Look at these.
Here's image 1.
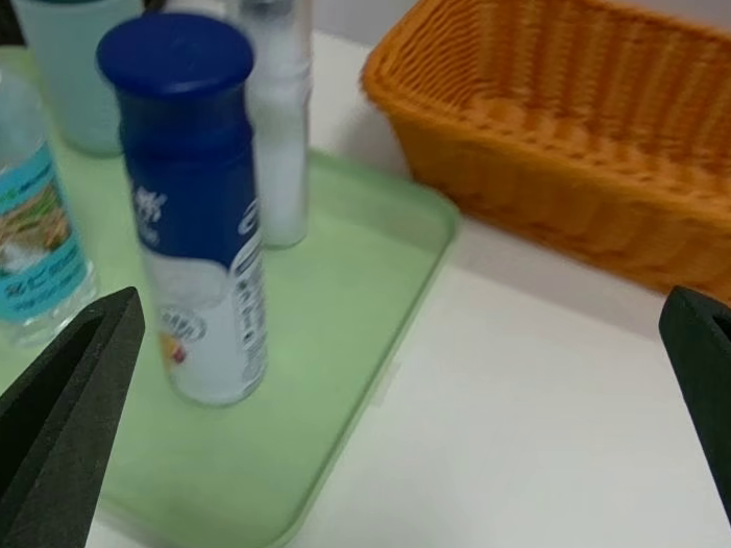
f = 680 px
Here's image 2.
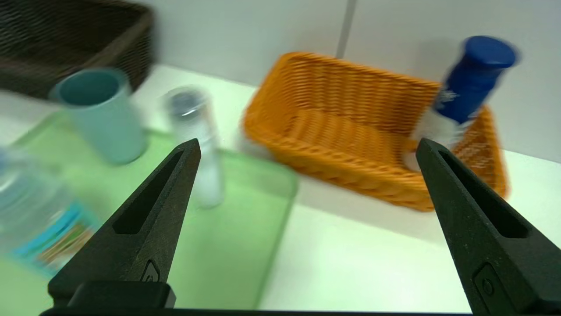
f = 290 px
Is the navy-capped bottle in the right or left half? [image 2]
right

